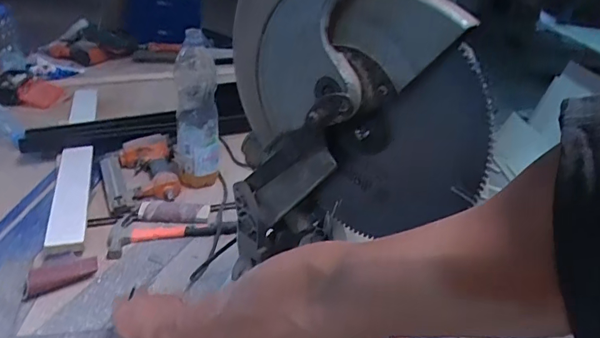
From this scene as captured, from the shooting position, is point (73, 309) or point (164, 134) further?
point (164, 134)

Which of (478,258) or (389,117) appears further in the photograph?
(389,117)

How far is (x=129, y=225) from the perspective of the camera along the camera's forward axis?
83.4 centimetres

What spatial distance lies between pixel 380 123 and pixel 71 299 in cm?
56.2

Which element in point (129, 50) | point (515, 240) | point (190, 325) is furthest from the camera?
point (129, 50)

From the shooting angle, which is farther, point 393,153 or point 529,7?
point 393,153

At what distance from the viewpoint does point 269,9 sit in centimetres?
49.3

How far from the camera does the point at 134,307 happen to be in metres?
0.54

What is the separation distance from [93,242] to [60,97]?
0.67m

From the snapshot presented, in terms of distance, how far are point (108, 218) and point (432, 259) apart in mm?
738

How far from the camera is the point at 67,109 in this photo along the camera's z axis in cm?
119.4

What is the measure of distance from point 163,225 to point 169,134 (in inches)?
10.37

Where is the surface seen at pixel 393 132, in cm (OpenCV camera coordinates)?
(8.8, -3.5, 41.9)

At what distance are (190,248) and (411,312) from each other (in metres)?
0.59

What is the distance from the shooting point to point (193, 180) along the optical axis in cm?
95.7

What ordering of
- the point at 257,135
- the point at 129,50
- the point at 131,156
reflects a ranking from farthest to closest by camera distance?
the point at 129,50
the point at 131,156
the point at 257,135

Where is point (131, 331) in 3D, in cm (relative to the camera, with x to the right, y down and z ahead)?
(-19.9, 19.2, 52.7)

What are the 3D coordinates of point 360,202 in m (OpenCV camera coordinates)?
(0.068, 0.038, 0.500)

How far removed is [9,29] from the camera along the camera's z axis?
127.5cm

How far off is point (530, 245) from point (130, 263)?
2.229 feet

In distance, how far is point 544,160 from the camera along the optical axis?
0.821 ft

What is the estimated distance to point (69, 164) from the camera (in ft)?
3.07

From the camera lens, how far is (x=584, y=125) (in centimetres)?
21.0
